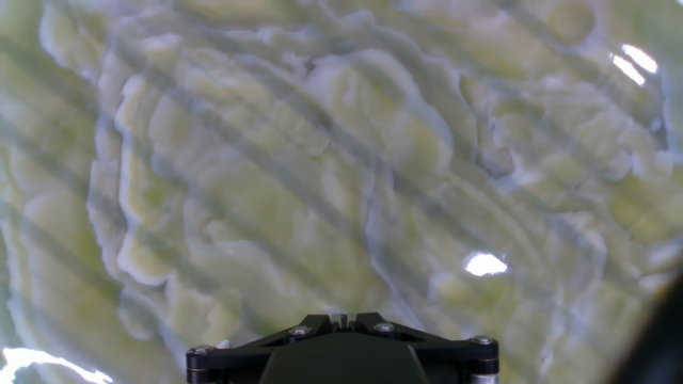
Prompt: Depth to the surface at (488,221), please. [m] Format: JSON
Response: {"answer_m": 0.289}

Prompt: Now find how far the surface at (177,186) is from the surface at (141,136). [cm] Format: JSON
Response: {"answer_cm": 3.6}

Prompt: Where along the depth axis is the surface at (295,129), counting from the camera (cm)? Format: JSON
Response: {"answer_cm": 28.4}

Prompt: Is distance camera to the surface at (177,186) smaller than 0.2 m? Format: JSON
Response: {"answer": false}

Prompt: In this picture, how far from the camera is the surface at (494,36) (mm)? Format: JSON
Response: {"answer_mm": 279}

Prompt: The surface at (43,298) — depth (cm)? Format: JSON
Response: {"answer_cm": 29.2}

